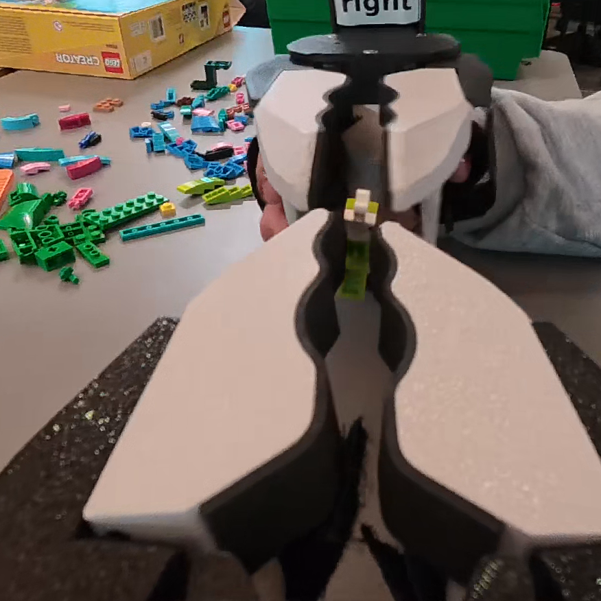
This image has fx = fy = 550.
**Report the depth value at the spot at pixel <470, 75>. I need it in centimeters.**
19.1 centimeters or so.

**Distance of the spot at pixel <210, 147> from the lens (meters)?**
Looks like 0.431 meters.

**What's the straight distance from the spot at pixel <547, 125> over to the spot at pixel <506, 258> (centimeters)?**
My estimate is 7.5 centimeters.

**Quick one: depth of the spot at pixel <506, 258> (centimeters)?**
30.2 centimeters, roughly.

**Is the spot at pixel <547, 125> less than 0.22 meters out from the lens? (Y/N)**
N

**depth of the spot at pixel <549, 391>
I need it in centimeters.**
I'd estimate 7.9 centimeters.

